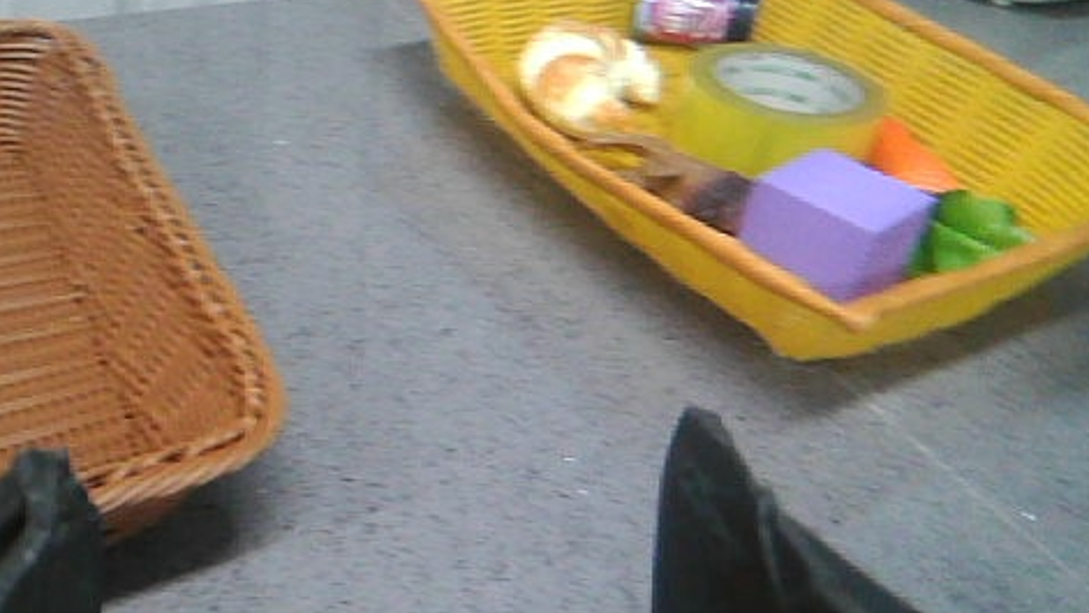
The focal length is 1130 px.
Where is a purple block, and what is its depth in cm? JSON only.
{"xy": [826, 216], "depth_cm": 49.7}
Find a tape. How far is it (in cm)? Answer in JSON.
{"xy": [759, 105], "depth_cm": 61.0}
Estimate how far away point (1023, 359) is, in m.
0.55
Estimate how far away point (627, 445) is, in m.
0.47
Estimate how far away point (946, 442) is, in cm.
49.3
